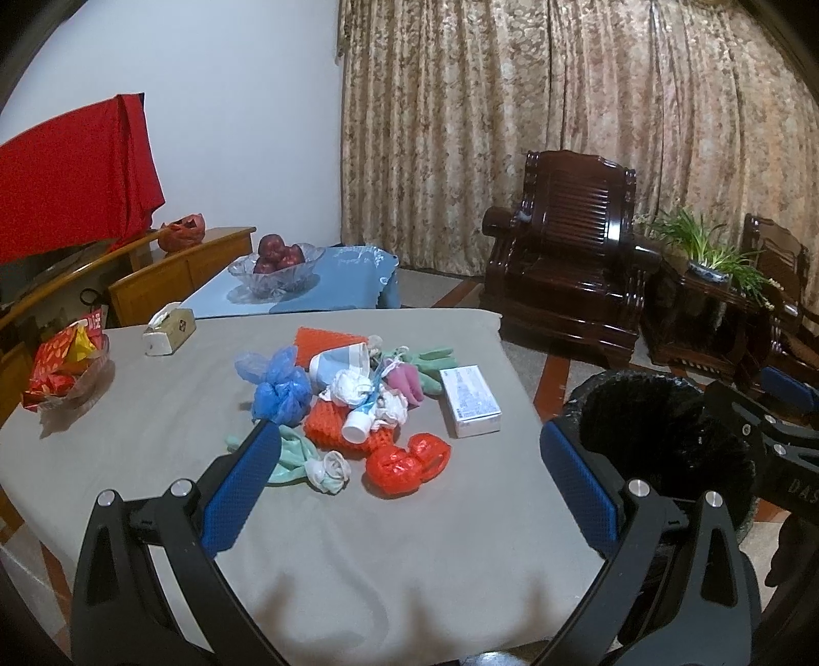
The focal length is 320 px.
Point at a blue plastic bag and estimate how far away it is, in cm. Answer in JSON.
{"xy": [278, 383], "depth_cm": 35.6}
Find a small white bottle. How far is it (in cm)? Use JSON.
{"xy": [356, 428], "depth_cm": 30.5}
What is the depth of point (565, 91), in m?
1.350
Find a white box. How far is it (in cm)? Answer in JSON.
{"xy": [471, 408], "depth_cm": 36.6}
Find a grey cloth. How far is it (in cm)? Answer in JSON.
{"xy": [358, 538], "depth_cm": 25.0}
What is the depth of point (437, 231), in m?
2.301
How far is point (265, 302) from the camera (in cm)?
72.6
